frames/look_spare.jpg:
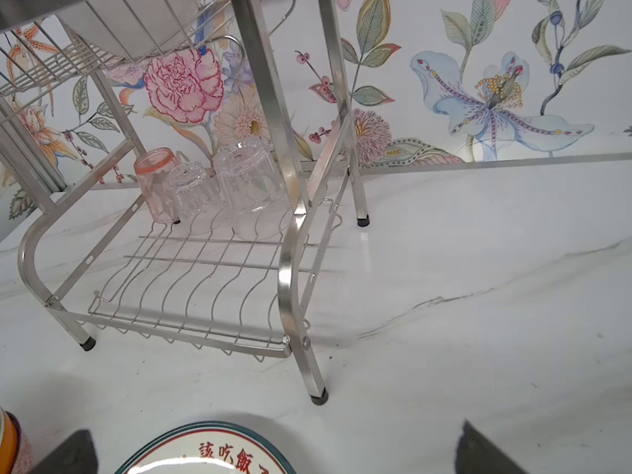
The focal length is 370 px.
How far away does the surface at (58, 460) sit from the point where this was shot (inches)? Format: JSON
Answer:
{"answer_in": 2.9}
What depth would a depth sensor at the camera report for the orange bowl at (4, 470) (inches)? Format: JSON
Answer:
{"answer_in": 10.9}
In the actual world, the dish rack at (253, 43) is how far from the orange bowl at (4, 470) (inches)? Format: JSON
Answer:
{"answer_in": 14.6}
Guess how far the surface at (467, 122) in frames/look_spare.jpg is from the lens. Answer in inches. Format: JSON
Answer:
{"answer_in": 22.0}
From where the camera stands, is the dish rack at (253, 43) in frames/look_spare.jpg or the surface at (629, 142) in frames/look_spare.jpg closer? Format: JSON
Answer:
{"answer": "dish rack at (253, 43) in frames/look_spare.jpg"}
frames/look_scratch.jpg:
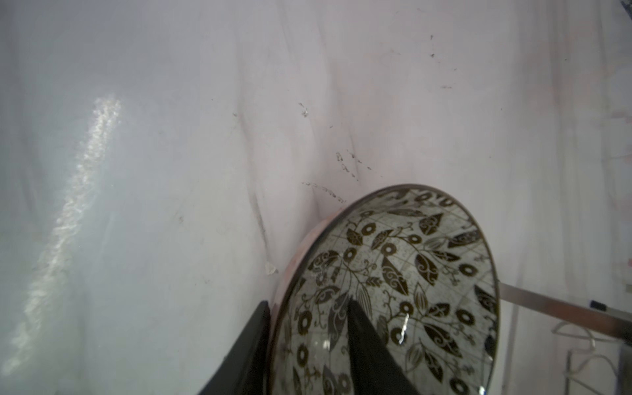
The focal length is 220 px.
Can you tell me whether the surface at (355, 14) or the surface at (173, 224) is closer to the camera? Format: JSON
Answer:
{"answer": "surface at (173, 224)"}
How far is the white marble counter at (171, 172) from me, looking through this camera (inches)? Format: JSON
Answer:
{"answer_in": 4.2}
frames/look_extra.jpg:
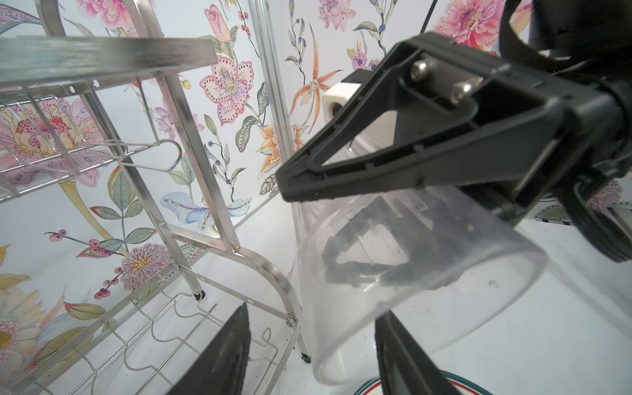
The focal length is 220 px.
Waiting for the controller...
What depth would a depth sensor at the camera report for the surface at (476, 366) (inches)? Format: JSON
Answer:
{"answer_in": 10.0}
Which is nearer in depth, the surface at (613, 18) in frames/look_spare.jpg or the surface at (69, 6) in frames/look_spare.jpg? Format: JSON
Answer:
{"answer": "surface at (69, 6) in frames/look_spare.jpg"}
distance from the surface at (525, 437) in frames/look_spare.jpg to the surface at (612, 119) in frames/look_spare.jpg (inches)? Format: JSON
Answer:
{"answer_in": 16.3}
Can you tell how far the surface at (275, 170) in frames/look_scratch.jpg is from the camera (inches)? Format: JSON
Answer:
{"answer_in": 5.0}
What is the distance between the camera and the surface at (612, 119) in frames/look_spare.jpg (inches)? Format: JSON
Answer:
{"answer_in": 20.2}
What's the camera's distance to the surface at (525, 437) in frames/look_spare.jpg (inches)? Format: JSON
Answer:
{"answer_in": 11.7}
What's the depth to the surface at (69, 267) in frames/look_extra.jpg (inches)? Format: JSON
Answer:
{"answer_in": 14.2}
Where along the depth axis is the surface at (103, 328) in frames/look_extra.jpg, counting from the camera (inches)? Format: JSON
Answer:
{"answer_in": 14.9}
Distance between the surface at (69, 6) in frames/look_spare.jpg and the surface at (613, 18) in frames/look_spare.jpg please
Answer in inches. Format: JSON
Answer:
{"answer_in": 21.3}
